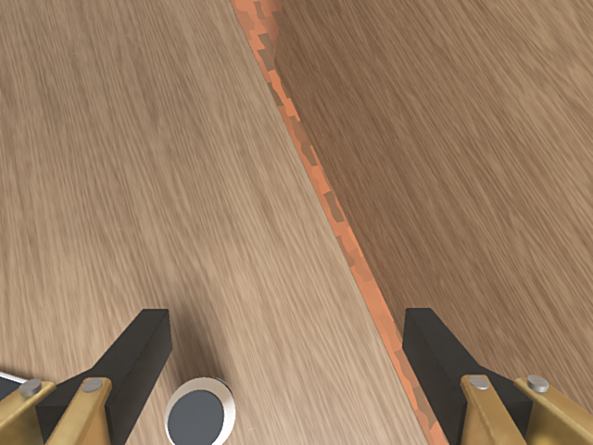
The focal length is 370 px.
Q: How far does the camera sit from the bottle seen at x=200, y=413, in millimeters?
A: 203
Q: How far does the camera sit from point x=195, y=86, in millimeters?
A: 410
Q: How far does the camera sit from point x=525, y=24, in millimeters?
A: 483
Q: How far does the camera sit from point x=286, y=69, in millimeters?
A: 1283
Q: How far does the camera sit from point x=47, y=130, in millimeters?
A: 362
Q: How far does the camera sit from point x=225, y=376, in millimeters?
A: 306
